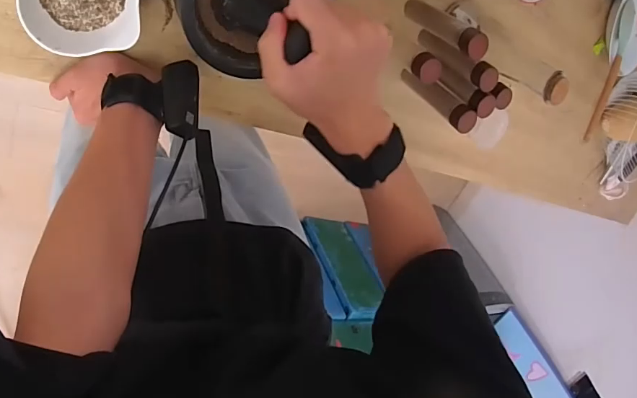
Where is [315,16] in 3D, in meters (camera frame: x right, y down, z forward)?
(0.002, -0.125, 0.291)

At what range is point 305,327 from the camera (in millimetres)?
483

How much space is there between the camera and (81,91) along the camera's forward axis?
1.300 ft

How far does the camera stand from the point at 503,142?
0.774 m

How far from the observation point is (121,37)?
35.5 cm

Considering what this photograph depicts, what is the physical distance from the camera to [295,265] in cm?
52.9

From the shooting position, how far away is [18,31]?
1.117 ft

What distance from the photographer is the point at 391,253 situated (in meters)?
0.414

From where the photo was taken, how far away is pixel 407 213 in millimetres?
406

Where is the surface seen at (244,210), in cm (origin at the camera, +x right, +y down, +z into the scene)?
(-9.2, 1.4, 54.8)

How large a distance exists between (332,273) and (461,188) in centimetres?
89.2

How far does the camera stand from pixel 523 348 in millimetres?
1609

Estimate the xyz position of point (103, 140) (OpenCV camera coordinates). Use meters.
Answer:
(-0.171, -0.046, 0.323)

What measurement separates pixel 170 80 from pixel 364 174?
19.5 centimetres
